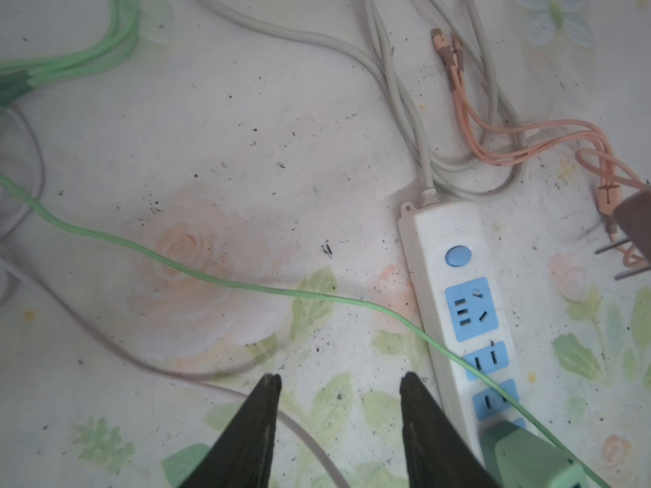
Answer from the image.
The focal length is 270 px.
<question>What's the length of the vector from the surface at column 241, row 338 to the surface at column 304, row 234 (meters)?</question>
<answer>approx. 0.077m</answer>
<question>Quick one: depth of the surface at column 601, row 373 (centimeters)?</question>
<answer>approx. 22.3cm</answer>
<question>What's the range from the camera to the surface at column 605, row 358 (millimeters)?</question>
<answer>approx. 225mm</answer>
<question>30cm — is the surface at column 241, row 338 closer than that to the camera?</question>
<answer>yes</answer>
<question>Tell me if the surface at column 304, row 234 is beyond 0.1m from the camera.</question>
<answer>yes</answer>
